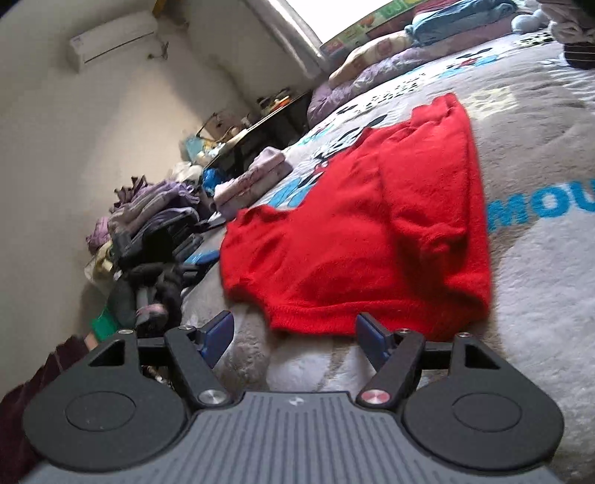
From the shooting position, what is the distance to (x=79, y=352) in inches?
9.64

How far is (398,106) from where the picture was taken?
511 mm

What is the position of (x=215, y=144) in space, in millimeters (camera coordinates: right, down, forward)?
(-586, -787, 1859)

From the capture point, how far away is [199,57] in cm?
191.8

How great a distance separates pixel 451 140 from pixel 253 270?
24.6 centimetres

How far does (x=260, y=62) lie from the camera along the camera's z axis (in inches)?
70.77

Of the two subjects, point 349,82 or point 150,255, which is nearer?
point 150,255

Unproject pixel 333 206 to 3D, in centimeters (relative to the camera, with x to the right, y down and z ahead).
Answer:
(3.9, -4.7, 28.1)

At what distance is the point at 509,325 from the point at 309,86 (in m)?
2.06

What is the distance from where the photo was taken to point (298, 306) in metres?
0.21

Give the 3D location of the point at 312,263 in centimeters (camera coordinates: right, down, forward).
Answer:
(1.4, 1.0, 23.7)

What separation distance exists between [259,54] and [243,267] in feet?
6.89

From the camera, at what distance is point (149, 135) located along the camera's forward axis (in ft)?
5.51

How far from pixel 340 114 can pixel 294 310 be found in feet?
3.28

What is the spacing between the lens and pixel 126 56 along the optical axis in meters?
1.53

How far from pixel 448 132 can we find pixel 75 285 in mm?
1853

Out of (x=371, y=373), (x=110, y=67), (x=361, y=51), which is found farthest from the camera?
(x=110, y=67)

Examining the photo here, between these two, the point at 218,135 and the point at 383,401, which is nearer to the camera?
the point at 383,401

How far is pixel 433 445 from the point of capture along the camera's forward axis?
0.131 ft

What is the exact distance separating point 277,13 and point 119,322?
1.98 meters

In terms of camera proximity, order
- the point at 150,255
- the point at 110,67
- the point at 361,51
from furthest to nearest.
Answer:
the point at 110,67 > the point at 361,51 > the point at 150,255

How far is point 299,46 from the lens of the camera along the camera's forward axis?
59.30 inches
